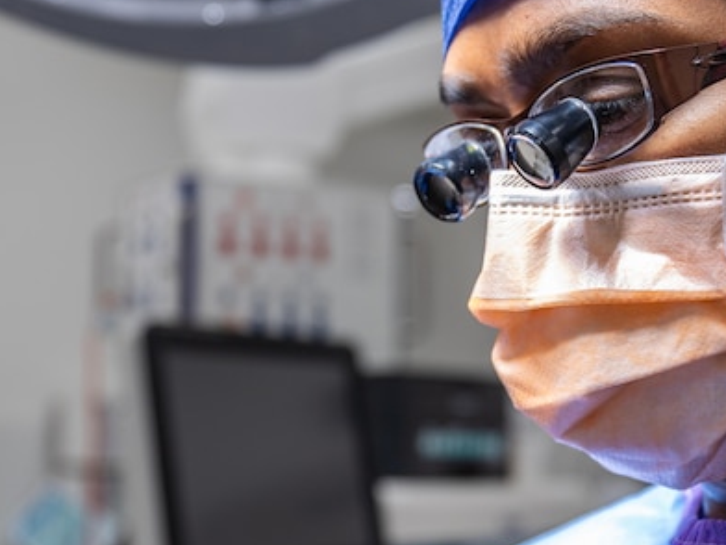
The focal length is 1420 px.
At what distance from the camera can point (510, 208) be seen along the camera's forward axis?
82 cm

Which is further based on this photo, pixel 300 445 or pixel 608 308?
pixel 300 445

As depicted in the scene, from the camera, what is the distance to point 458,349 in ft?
17.4

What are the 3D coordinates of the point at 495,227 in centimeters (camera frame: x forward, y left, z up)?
(83, -8, 3)

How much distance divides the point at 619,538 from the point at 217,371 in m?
1.21

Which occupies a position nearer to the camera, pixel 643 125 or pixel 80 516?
pixel 643 125

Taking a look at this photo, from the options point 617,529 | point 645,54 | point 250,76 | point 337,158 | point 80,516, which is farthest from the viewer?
point 337,158

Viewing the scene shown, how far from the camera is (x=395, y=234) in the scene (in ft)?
10.5

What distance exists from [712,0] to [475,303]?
0.21 meters

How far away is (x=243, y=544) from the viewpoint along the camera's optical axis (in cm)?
210

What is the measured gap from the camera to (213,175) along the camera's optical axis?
3083 millimetres

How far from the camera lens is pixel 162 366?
205cm

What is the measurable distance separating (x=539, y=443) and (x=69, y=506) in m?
1.58

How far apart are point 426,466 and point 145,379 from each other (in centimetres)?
100

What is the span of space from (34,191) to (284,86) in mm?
1629

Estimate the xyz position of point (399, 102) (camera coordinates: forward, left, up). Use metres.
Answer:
(3.82, -0.10, 0.46)

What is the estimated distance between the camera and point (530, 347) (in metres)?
0.82

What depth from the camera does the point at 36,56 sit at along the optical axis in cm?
453

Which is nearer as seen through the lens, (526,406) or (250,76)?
(526,406)

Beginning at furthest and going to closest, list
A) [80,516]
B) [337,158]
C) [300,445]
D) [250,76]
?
[337,158] > [80,516] > [250,76] > [300,445]

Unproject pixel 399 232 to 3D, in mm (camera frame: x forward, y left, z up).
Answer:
(3269, -82, 92)

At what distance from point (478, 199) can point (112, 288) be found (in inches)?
122

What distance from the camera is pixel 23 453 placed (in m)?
4.47
